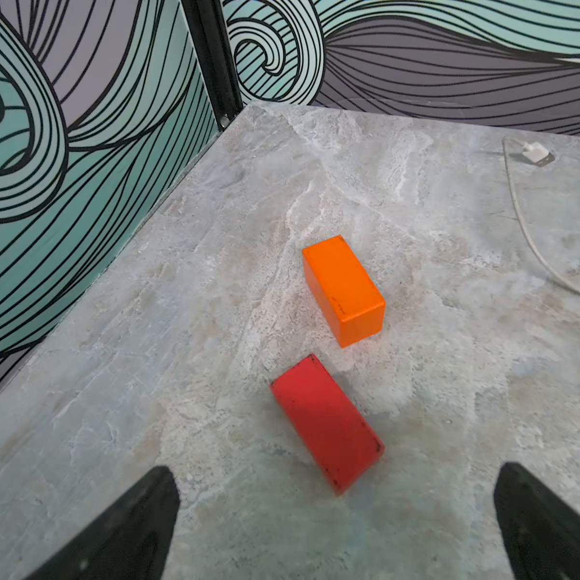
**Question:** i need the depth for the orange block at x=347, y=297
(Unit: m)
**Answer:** Approximately 0.187 m.

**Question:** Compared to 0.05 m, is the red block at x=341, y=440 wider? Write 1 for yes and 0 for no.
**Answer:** 0

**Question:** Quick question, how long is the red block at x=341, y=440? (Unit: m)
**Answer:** Approximately 0.061 m.

